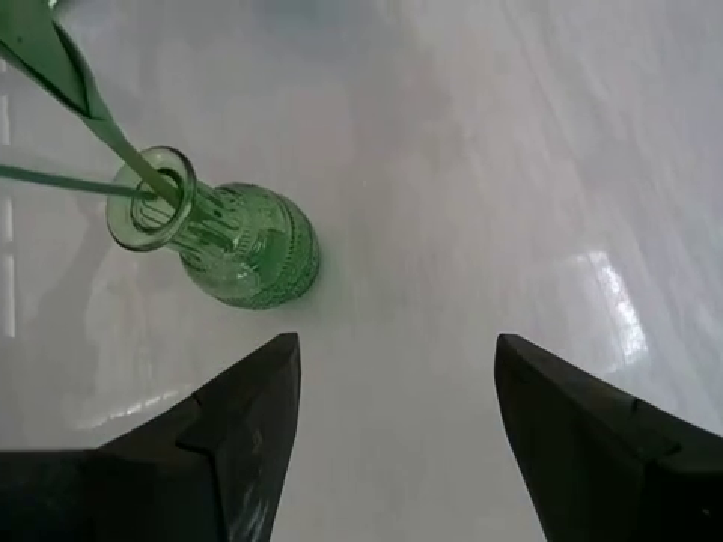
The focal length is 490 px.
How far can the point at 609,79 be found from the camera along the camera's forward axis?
0.969 feet

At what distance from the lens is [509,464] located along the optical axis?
0.869ft

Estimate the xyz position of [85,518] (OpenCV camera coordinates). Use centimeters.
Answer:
(-2.0, 1.8, 3.5)

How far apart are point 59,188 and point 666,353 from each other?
19.18 inches

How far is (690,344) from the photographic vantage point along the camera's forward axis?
25.0cm

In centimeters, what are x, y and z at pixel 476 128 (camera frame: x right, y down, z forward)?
(7.4, -9.2, 31.6)

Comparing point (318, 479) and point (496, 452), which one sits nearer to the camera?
point (496, 452)

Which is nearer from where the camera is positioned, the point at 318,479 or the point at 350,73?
the point at 318,479

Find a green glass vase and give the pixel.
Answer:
[225, 238]

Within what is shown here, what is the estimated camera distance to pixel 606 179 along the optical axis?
11.11 inches

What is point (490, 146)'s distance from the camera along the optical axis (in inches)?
12.22

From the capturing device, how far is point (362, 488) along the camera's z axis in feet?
0.945

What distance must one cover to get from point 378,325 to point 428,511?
11.0 cm

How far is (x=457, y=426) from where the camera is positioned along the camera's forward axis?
278 millimetres

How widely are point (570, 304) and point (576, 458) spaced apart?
0.709ft

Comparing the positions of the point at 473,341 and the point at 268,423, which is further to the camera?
the point at 473,341

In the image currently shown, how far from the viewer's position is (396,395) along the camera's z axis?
11.57 inches

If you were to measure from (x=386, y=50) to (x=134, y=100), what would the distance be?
233 millimetres
